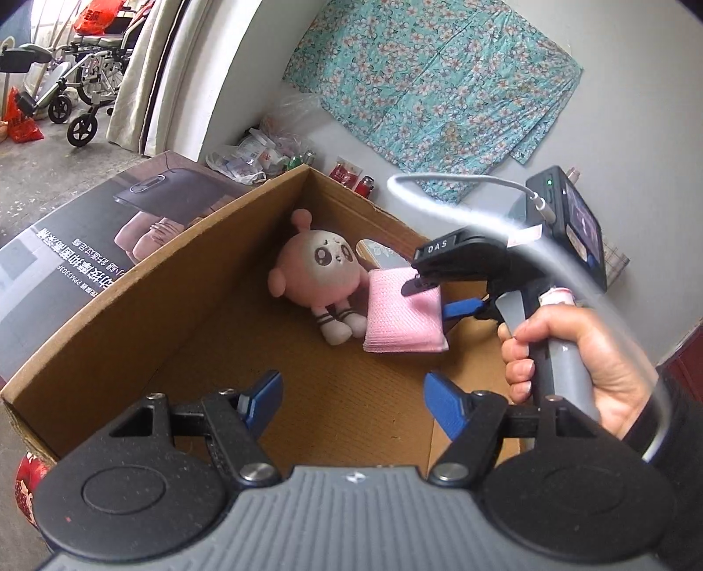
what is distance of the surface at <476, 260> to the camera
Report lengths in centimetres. 23.0 cm
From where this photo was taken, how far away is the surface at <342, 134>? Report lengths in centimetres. 166.9 cm
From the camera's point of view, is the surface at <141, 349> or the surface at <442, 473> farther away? the surface at <141, 349>
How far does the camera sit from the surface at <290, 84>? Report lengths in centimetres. 157.4 cm
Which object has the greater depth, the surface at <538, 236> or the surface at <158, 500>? the surface at <538, 236>
